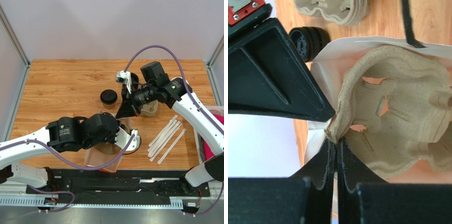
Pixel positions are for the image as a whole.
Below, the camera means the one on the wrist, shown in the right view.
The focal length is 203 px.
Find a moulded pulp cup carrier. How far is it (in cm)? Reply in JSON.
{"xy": [416, 116], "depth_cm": 15.5}
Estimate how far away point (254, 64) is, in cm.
12.1
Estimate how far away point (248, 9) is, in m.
0.093
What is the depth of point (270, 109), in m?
0.136
